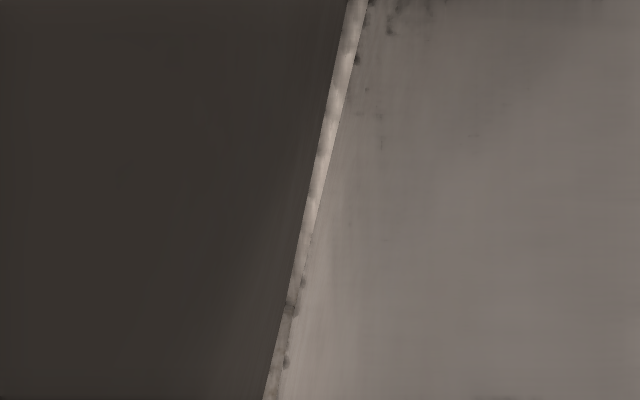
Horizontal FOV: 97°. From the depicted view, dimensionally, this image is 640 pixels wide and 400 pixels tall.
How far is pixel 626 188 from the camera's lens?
0.160ft

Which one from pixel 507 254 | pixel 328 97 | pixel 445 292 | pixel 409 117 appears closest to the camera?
pixel 507 254

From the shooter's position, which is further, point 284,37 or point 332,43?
point 332,43

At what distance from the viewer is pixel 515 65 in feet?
0.29

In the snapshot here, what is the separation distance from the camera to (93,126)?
0.196 ft

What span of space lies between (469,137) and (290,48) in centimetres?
19.8

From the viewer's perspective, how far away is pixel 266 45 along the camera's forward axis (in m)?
0.17

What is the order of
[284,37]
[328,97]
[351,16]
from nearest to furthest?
[284,37] < [351,16] < [328,97]

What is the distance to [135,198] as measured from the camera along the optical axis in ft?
0.26

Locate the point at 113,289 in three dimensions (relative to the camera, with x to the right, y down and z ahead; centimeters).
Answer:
(-5.7, 2.5, 7.9)

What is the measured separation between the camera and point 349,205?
0.41 metres

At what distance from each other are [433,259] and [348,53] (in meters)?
1.67

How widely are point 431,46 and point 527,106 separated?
12.5cm

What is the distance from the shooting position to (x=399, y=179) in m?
0.19

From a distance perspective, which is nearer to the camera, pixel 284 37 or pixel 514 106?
pixel 514 106

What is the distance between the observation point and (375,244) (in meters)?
0.21

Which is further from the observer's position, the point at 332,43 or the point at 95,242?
the point at 332,43

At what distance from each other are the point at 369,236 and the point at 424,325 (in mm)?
128

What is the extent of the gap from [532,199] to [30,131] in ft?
0.34

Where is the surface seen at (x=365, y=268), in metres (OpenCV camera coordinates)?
(0.036, 0.054, 0.225)

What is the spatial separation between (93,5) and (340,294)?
0.993 feet

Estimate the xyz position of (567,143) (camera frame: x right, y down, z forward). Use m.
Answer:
(0.054, -0.012, 0.063)

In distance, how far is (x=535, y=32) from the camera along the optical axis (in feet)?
0.27
